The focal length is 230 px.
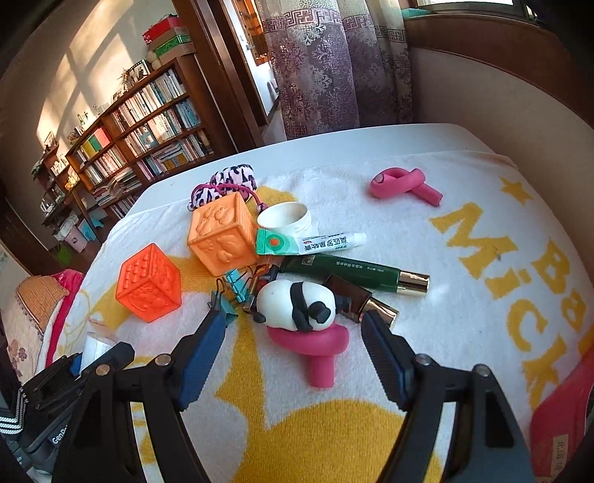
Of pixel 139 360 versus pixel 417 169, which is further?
pixel 417 169

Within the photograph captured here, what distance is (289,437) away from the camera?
0.11 meters

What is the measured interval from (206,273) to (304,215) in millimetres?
119

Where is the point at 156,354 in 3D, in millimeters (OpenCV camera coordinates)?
(-132, 99, 178)

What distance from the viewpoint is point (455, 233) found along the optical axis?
0.576ft

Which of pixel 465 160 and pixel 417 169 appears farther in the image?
pixel 465 160

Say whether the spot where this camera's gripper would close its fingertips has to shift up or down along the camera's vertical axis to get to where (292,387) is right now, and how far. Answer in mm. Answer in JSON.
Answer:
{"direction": "down", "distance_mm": 56}

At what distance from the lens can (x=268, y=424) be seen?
0.12m

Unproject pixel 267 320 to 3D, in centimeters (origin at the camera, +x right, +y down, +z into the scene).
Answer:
(-1.4, 3.9, 12.9)

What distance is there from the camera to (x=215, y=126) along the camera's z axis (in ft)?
4.33

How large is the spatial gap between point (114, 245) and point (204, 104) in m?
1.28

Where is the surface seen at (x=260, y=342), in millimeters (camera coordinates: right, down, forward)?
(-24, 69, 165)

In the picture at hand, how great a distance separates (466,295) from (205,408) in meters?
0.22

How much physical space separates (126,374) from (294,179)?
290 millimetres

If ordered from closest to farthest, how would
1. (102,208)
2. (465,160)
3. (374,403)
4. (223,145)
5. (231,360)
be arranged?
1. (374,403)
2. (231,360)
3. (465,160)
4. (223,145)
5. (102,208)

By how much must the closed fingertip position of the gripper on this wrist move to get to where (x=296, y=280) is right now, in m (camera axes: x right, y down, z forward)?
(0.003, -0.013, 0.065)

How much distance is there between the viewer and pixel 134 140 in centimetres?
130.6

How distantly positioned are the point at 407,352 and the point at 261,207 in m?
0.23

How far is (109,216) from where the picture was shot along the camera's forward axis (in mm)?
1931

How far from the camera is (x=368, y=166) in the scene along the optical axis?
280 millimetres

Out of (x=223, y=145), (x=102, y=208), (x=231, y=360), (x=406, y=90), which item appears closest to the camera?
(x=231, y=360)

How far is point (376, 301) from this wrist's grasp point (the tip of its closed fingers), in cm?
5.9

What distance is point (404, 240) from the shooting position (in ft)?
0.62

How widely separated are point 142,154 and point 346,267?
6.272 ft

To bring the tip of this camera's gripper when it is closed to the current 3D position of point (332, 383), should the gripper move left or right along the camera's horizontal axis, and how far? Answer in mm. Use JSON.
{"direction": "right", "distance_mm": 25}

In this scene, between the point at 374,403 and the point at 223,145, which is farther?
the point at 223,145

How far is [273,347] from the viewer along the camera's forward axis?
16.0 cm
